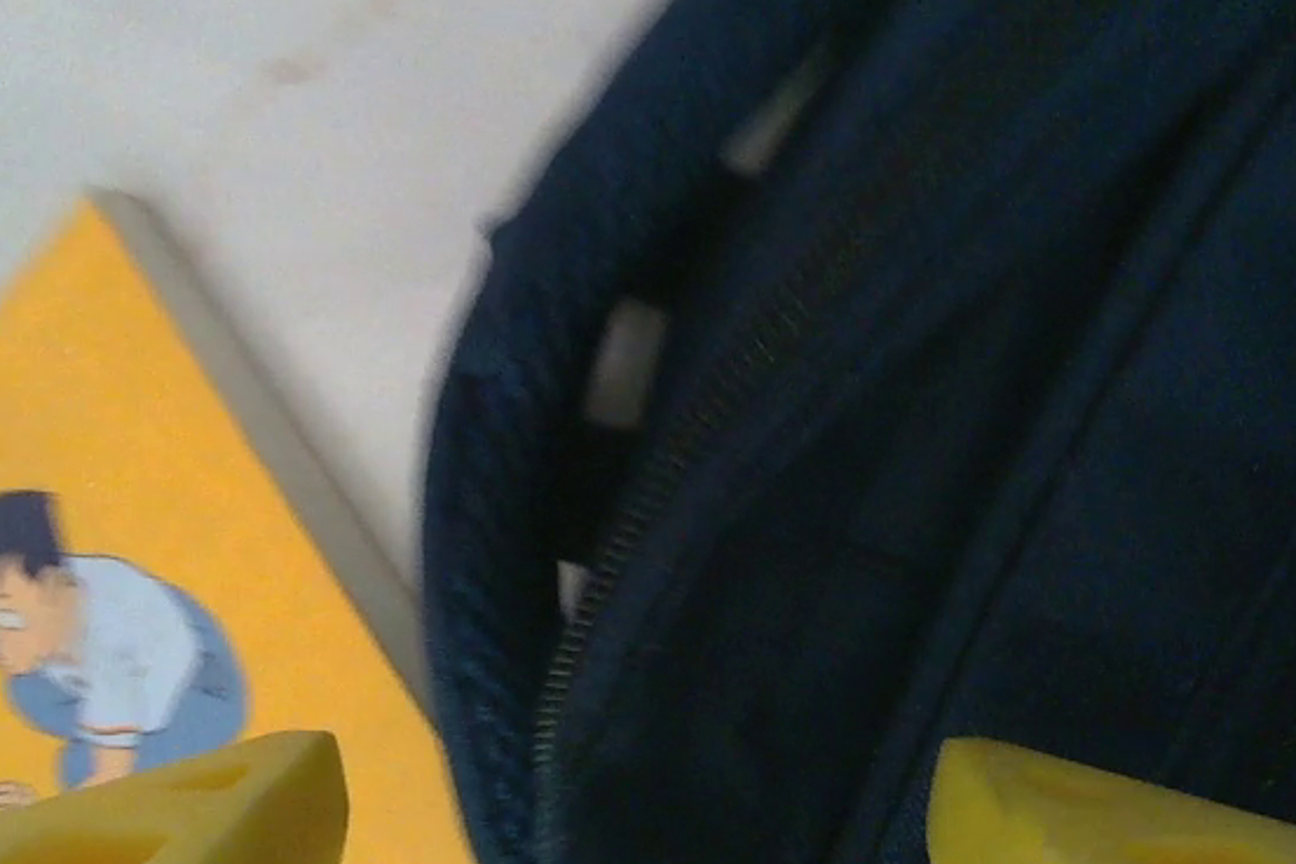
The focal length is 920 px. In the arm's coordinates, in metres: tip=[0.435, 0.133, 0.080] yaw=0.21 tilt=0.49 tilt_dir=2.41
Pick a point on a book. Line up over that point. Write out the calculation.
Book: pixel (132, 579)
Where the gripper would land: (744, 630)
Offset right in the picture ≈ -0.116 m
Offset up in the picture ≈ 0.001 m
Picture right, in the arm's axes = (cos(yaw), sin(yaw)) = (cos(0.21), sin(0.21)) = (0.978, 0.208)
Picture up, in the arm's axes = (-sin(yaw), cos(yaw)) = (-0.208, 0.978)
Move = offset right × picture right + offset up × picture up = -0.116 × (0.978, 0.208) + 0.001 × (-0.208, 0.978) = (-0.114, -0.023) m
Goal = tip + move = (0.435, 0.133) + (-0.114, -0.023) = (0.321, 0.110) m
Length of the move = √((-0.114)² + (-0.023)²) = 0.116 m
Lined up before moving (within 0.02 m)? 0.116 ≥ 0.02, so no
